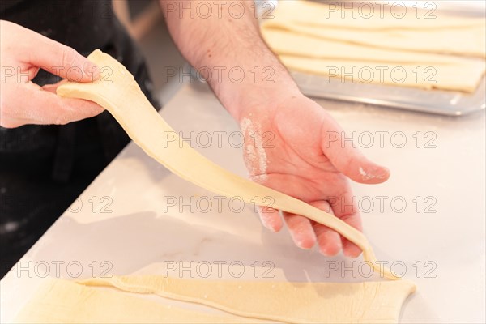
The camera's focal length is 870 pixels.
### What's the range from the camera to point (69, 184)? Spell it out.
Ninety-four centimetres.

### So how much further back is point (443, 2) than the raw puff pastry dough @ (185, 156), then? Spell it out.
Twenty-six centimetres.

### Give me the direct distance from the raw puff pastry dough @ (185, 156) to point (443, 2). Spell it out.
Forty-two centimetres.

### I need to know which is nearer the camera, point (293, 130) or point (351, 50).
Point (293, 130).

